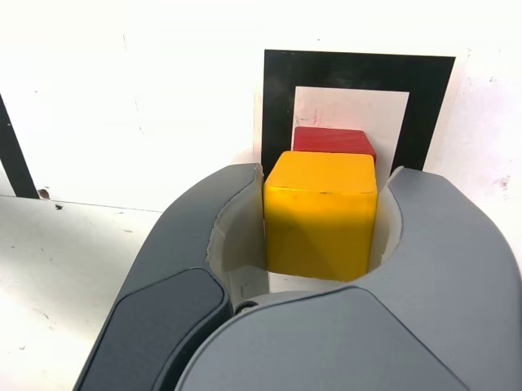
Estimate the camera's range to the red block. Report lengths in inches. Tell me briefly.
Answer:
Depth: 6.4 in.
